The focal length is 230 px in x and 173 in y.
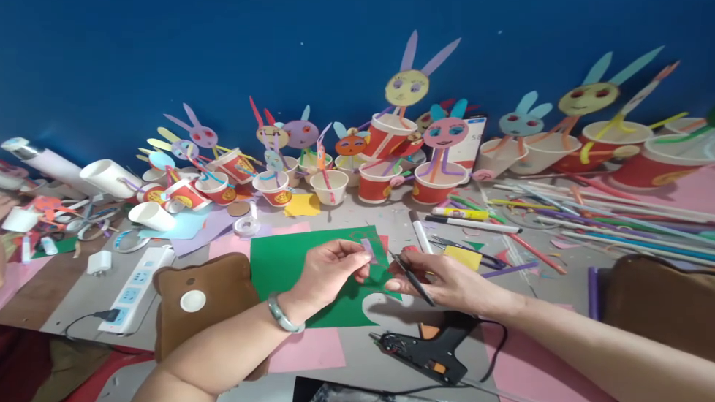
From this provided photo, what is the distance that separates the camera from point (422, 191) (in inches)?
18.15

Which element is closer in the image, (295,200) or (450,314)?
(450,314)

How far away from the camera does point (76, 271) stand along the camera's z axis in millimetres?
351

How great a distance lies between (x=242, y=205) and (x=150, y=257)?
233 mm

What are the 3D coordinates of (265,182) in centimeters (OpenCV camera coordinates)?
(-18.8, -5.4, 45.8)

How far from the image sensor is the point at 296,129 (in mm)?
410

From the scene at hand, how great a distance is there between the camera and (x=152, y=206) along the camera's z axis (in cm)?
39.0

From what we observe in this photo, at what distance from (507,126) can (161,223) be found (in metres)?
0.670

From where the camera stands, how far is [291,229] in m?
0.430

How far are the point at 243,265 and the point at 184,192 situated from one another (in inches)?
9.97

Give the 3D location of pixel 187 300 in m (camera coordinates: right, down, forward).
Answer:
(-0.242, 0.192, 0.271)

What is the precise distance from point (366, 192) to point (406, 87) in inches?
8.23

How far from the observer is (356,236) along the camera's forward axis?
0.428m

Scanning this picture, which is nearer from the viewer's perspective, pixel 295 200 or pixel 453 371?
pixel 453 371

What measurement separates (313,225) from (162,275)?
29.1 centimetres

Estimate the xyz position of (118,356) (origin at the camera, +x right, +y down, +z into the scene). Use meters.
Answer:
(-0.677, 0.604, 0.464)

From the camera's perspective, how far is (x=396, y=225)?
17.82 inches

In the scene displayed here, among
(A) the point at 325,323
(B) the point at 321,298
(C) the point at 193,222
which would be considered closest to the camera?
(B) the point at 321,298

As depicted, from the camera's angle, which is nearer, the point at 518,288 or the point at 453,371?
the point at 453,371

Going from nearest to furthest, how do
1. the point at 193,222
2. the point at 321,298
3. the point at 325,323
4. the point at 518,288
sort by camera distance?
the point at 321,298 → the point at 325,323 → the point at 518,288 → the point at 193,222

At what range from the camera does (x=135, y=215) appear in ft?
1.240

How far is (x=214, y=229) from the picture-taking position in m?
0.428

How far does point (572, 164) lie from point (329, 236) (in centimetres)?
45.0
